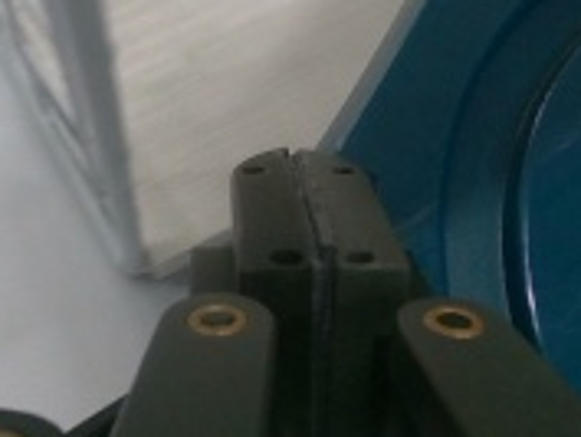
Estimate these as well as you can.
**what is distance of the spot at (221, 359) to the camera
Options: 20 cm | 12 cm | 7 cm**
7 cm

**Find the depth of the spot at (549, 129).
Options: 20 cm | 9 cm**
9 cm

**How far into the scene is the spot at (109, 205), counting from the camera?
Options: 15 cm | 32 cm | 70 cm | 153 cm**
15 cm

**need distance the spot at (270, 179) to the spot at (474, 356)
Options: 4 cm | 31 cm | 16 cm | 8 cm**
4 cm

